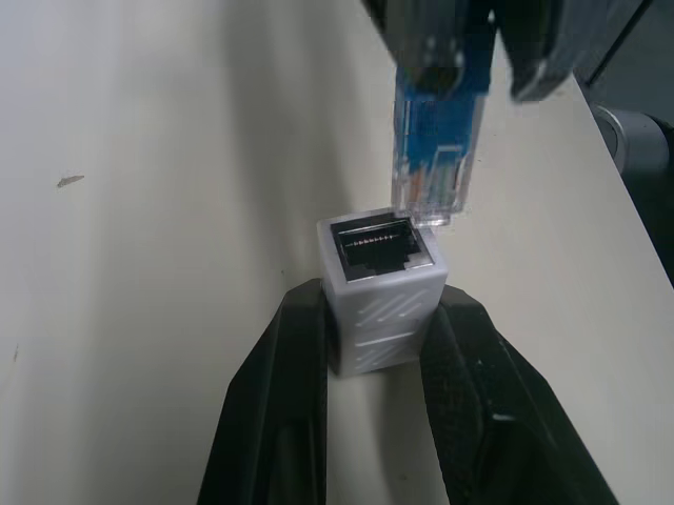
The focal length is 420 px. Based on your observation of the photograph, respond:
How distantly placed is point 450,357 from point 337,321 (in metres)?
0.02

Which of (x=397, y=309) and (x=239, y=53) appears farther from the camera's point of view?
(x=239, y=53)

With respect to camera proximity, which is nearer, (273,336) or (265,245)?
(273,336)

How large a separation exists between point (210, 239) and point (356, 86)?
0.08 metres

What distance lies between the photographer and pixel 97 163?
0.12m

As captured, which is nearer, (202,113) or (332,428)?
(332,428)

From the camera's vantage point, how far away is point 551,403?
0.201 ft

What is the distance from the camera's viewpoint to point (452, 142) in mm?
62

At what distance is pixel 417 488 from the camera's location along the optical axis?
86 millimetres

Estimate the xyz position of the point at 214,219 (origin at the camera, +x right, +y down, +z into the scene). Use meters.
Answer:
(-0.035, -0.010, 0.117)

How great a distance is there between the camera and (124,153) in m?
0.12

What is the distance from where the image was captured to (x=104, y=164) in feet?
0.40

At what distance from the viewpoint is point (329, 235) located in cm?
8.1

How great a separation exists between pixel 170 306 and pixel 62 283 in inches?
1.15

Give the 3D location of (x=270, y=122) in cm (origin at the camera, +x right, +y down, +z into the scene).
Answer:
(-2.2, -4.3, 13.5)

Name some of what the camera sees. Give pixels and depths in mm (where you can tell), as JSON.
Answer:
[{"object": "white coupler", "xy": [381, 288], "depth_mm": 74}, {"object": "clear plug", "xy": [431, 175]}]

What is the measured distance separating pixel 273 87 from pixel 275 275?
0.07 metres

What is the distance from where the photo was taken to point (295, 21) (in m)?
0.16
